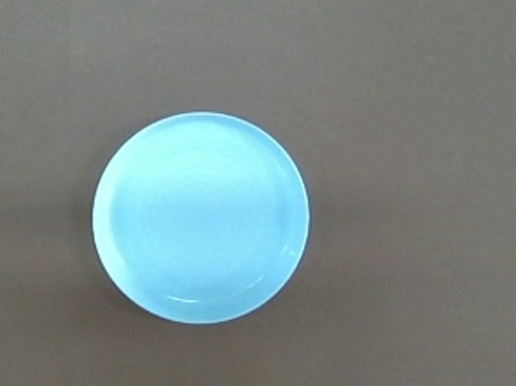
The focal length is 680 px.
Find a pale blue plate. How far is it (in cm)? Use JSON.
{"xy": [202, 199], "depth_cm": 58.5}
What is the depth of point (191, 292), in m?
0.597
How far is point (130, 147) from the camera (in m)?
0.565
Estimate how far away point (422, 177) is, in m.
0.590
